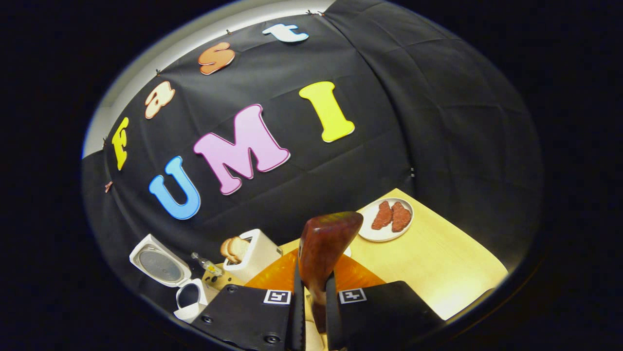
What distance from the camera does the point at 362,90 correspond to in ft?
2.134

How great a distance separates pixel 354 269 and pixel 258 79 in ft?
2.562

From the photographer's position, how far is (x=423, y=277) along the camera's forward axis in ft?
0.756

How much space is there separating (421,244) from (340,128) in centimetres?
61.2

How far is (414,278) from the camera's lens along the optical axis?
24.3 centimetres

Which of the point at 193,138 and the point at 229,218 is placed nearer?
the point at 193,138

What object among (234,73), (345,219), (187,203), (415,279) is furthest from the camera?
(187,203)

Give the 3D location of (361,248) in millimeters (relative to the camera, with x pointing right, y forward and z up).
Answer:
(155, 435, -247)

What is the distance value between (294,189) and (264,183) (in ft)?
0.451

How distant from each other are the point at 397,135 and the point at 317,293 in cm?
89.9

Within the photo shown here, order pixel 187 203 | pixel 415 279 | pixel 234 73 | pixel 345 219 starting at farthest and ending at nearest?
1. pixel 187 203
2. pixel 234 73
3. pixel 415 279
4. pixel 345 219

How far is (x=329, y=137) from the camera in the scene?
0.672 meters

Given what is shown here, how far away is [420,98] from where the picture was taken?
0.526 m

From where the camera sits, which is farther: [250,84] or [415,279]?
[250,84]

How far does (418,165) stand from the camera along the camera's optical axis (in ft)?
2.502

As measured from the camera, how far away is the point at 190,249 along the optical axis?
2.024 feet

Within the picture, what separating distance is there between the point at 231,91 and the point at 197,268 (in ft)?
3.820

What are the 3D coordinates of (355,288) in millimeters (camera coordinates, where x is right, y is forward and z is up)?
(26, 70, -75)

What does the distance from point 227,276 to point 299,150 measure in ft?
2.515

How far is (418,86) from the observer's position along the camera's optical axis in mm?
487

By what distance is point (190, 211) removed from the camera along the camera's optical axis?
0.602 meters

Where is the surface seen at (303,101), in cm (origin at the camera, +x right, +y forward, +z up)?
(-4.1, 60.8, 38.9)

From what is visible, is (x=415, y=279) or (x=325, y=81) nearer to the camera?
(x=415, y=279)
